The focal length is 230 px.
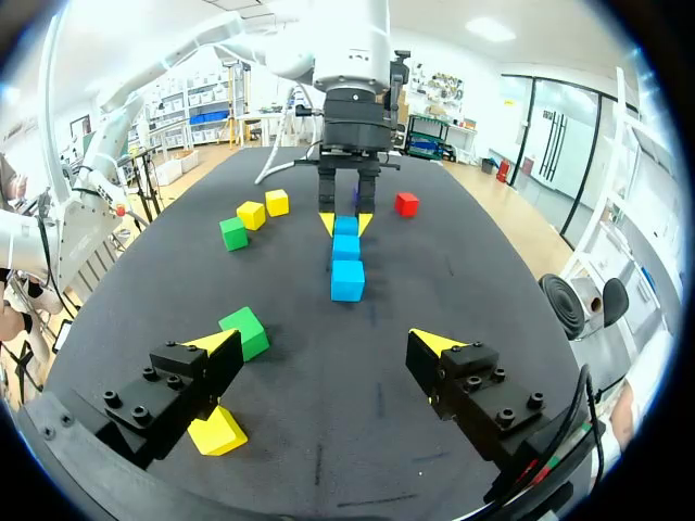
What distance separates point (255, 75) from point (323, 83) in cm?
441.1

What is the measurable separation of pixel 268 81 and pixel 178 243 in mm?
4332

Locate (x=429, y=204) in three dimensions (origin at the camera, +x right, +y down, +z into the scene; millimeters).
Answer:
(194, -95, 424)

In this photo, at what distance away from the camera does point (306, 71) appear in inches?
8.57

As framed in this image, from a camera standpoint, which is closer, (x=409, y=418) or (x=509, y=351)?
(x=409, y=418)

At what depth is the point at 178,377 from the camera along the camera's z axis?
0.176 feet

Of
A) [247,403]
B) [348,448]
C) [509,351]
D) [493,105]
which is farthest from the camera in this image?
[493,105]

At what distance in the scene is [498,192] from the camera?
283.5cm

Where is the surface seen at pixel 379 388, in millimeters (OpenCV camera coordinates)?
(39, 111, 162)

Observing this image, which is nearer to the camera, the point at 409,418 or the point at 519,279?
the point at 409,418

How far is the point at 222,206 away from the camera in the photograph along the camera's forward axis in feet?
1.216

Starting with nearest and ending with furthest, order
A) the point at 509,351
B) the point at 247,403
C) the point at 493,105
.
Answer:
the point at 247,403 < the point at 509,351 < the point at 493,105

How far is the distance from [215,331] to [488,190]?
3.726 meters

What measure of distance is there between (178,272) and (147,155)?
1.478 metres

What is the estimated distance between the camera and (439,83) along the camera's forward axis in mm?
3233

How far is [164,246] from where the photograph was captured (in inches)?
10.89

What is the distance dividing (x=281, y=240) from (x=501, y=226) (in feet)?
8.329

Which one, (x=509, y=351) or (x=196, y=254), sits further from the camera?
(x=196, y=254)

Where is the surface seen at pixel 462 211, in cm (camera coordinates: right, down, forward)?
(27.2, -8.6, 42.2)

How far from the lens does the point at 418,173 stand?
57.5 centimetres

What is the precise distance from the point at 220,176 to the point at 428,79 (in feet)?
15.474

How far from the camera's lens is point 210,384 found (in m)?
0.065

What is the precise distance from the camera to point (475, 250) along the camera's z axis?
12.54 inches
